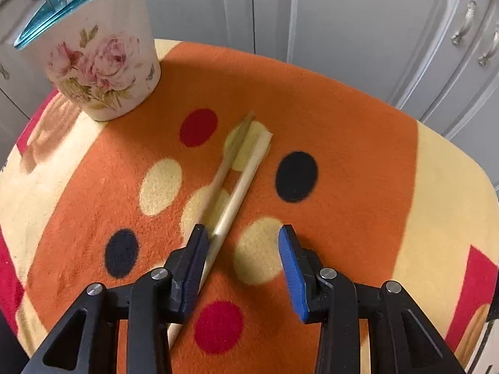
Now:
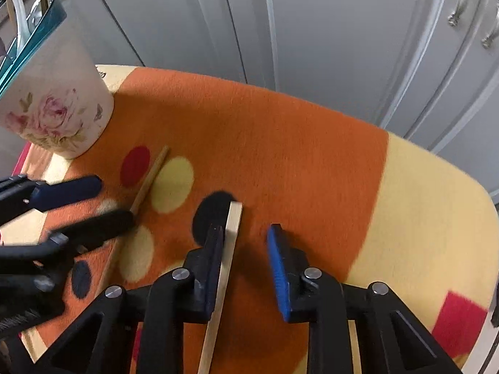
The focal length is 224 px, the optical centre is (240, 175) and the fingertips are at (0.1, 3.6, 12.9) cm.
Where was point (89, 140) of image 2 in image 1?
[135, 100]
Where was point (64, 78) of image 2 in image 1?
[128, 26]
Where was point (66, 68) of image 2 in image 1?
[132, 17]
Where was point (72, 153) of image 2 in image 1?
[111, 113]
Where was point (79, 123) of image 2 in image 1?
[132, 77]
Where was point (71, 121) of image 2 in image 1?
[125, 73]
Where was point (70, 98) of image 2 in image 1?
[132, 47]
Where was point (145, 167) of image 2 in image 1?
[212, 128]
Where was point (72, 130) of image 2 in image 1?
[122, 84]
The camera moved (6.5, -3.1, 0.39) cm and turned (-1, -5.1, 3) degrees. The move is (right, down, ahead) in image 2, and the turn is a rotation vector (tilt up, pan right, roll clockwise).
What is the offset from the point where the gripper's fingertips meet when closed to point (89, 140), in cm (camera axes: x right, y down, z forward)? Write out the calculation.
Same point in image 1: (135, 100)
Lens distortion: too large to triangulate
Depth ≈ 17.9 cm
Right of the camera ≈ -14.6 cm
Down from the camera ≈ -3.4 cm
From the fingertips = (right, down, depth) - fingertips = (-14.6, -3.4, 17.9) - (0.1, 3.6, 12.9) = (-14.7, -7.0, 5.0) cm
Between the fingers? no
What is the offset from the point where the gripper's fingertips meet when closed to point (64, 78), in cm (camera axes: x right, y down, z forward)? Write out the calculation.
Same point in image 1: (128, 26)
Lens distortion: too large to triangulate
Depth ≈ 12.3 cm
Right of the camera ≈ -14.0 cm
Down from the camera ≈ -7.7 cm
From the fingertips = (right, down, depth) - fingertips = (-14.0, -7.7, 12.3) - (0.1, 3.6, 12.9) = (-14.1, -11.3, -0.6) cm
Between the fingers? no
